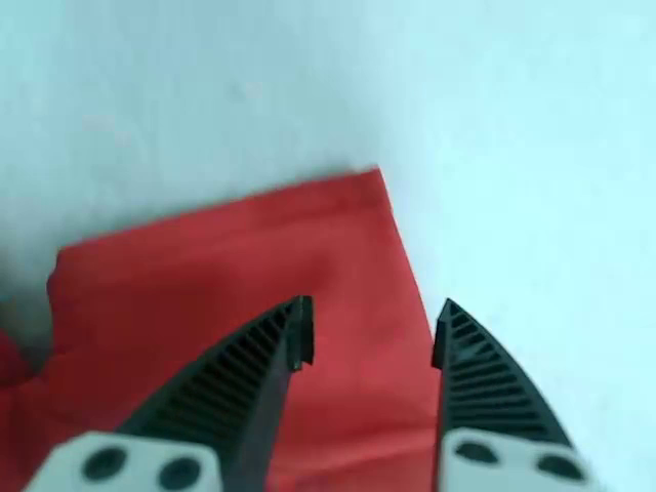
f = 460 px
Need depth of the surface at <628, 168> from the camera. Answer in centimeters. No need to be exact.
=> 16
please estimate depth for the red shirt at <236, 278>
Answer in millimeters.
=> 162
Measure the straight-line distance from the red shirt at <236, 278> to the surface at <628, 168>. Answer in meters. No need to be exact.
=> 0.14
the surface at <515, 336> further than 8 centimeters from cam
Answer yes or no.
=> yes
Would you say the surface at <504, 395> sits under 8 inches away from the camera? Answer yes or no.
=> yes
